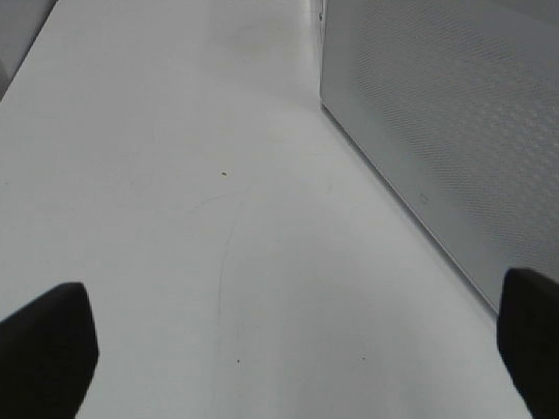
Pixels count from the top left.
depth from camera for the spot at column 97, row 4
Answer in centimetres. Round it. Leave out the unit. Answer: 71
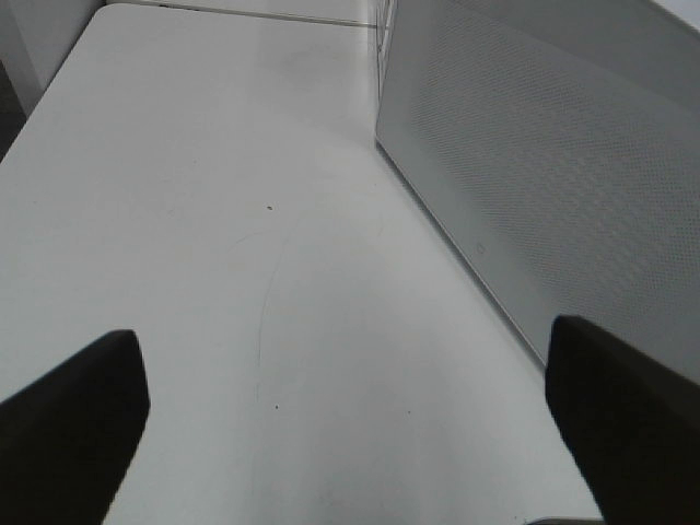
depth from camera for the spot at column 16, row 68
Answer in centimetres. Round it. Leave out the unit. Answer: 58
